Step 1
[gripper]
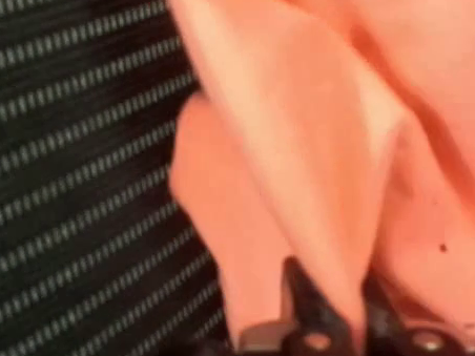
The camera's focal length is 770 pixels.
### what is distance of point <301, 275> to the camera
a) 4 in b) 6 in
b) 6 in

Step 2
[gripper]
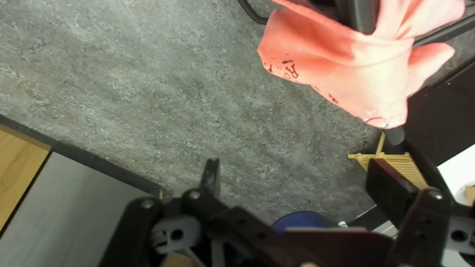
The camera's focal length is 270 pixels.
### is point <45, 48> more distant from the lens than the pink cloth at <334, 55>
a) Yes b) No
a) Yes

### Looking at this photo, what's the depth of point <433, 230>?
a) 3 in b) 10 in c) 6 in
a) 3 in

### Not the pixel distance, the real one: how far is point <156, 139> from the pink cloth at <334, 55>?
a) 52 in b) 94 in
a) 52 in

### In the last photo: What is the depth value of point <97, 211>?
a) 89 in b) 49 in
b) 49 in

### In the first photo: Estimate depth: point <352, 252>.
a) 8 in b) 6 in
b) 6 in

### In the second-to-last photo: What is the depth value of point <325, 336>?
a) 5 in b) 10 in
a) 5 in

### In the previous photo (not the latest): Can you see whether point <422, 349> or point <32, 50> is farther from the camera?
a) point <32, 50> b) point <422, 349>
a) point <32, 50>

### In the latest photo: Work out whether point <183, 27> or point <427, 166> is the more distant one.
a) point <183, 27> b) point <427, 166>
b) point <427, 166>

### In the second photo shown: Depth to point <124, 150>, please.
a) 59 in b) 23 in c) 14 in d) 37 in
a) 59 in

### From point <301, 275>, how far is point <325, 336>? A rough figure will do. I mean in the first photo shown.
1 in

